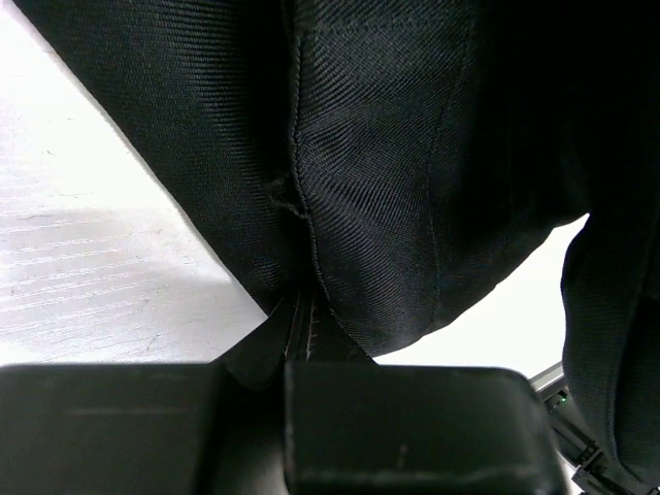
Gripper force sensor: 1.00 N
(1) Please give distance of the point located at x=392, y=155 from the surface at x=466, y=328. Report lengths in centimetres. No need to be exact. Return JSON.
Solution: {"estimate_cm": 17}
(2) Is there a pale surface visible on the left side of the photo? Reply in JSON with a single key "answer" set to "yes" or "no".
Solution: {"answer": "yes"}
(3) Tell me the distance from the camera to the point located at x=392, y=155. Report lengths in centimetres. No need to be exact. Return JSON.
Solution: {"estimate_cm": 12}
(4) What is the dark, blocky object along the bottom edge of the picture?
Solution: The gripper's fingers
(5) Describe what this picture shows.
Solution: A close-up of black stitched fabric and a black woven strap on a white surface, with dark gripper fingers at the bottom.
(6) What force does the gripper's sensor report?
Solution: The gripper's force sensor reports 1.00 N.
